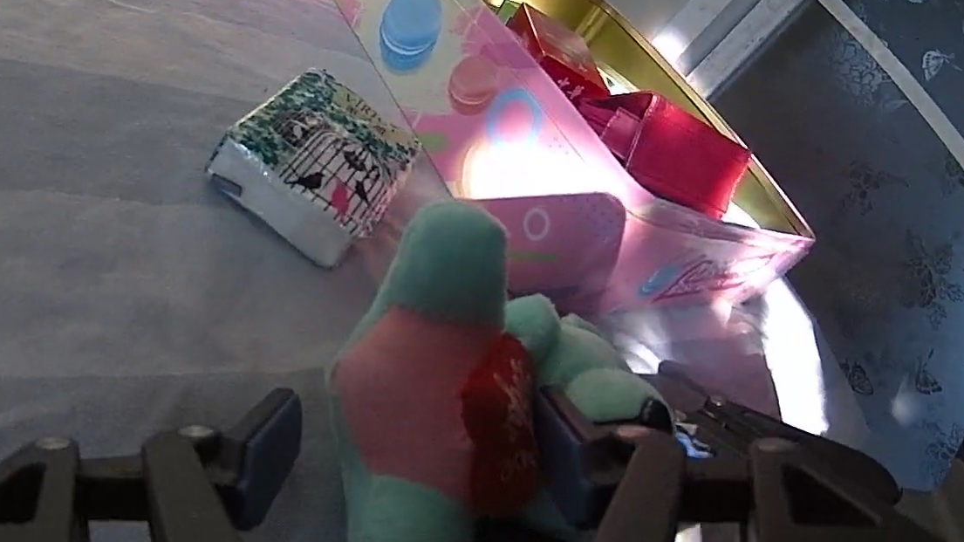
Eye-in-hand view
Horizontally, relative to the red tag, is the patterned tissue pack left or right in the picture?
left
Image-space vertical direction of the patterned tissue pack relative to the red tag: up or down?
up
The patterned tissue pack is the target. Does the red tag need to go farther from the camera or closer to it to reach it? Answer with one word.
farther
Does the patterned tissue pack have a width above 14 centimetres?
nope
